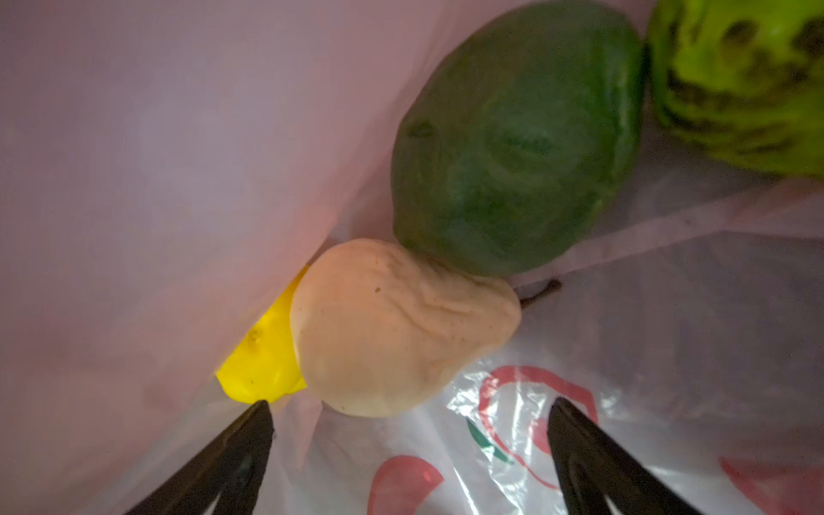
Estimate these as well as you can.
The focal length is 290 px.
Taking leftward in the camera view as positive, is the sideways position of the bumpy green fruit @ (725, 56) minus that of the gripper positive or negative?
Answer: negative
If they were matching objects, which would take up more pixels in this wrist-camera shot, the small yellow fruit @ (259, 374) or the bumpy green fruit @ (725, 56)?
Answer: the bumpy green fruit
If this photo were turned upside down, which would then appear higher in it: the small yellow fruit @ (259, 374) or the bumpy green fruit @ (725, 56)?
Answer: the small yellow fruit
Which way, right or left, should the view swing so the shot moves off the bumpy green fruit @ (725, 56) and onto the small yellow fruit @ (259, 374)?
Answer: left
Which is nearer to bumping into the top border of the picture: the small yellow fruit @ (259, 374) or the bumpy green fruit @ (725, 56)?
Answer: the bumpy green fruit
